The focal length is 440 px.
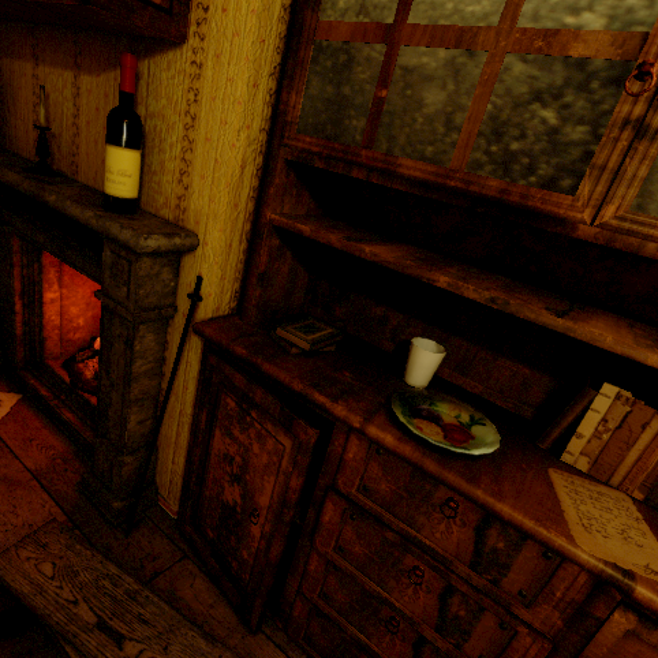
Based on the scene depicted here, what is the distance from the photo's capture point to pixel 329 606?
55.3 inches

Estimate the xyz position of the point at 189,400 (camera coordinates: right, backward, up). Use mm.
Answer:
(-541, -1630, -276)

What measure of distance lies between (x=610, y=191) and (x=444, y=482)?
72 centimetres

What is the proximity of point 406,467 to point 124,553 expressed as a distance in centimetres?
122

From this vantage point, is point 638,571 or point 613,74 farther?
point 638,571

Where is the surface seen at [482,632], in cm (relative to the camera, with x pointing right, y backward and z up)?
(38, -110, -76)

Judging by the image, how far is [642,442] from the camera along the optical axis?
114 centimetres

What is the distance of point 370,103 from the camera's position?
1.14 metres

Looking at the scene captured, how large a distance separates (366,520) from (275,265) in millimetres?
880

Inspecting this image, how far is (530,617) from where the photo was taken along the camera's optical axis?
3.41 ft

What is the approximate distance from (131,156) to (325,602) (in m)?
1.58

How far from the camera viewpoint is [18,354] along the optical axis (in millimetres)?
2315

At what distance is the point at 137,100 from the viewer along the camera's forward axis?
148 cm

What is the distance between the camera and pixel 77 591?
4.62 feet

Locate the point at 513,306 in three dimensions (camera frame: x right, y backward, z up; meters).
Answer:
(0.43, -1.07, 0.05)

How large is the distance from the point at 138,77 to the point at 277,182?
0.62 meters

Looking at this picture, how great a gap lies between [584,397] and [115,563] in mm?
1648

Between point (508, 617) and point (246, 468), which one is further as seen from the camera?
point (246, 468)

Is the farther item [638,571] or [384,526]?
[384,526]

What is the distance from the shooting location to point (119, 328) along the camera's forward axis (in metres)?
1.55

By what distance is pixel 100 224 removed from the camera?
4.40 ft

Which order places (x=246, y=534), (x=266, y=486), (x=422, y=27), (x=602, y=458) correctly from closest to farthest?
1. (x=422, y=27)
2. (x=602, y=458)
3. (x=266, y=486)
4. (x=246, y=534)

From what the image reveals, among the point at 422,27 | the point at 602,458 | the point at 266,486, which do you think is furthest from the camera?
the point at 266,486
